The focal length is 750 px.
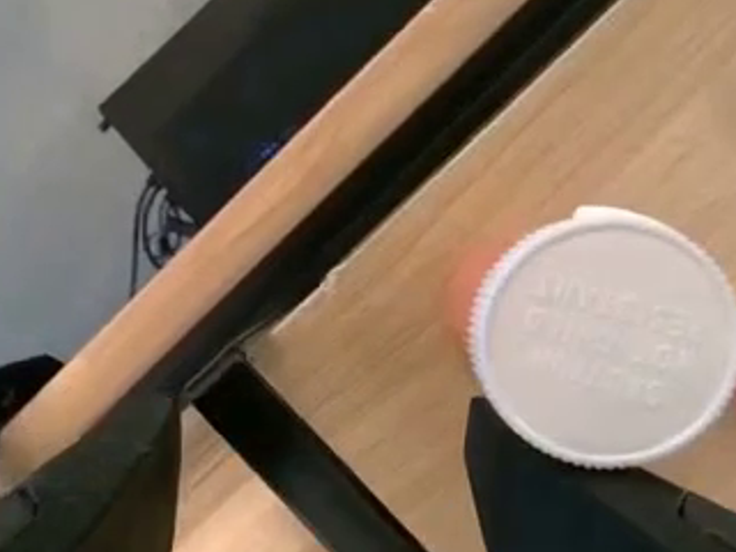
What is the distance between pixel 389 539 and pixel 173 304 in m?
0.169

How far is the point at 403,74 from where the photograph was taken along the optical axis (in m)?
0.279

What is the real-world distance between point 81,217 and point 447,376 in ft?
3.464

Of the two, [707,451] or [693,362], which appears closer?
[693,362]

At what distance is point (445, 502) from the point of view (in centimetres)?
13.9

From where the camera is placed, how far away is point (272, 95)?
61.7 cm

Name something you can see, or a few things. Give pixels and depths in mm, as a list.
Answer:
- red bottle (610,334): 84 mm

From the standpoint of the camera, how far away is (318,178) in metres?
0.280

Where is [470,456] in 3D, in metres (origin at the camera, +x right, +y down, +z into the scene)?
(0.014, 0.026, 0.108)

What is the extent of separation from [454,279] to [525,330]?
0.053 m

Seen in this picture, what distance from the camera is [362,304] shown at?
0.138 m

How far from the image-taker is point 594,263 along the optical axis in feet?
0.278

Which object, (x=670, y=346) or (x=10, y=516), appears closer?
(x=10, y=516)

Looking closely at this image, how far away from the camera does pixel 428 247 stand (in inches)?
5.42

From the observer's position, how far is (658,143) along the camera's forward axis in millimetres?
136

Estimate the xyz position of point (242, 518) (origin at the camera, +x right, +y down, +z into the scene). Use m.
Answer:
(-0.050, 0.096, 0.286)

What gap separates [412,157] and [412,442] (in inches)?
6.21

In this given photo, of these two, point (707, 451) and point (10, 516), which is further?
point (707, 451)
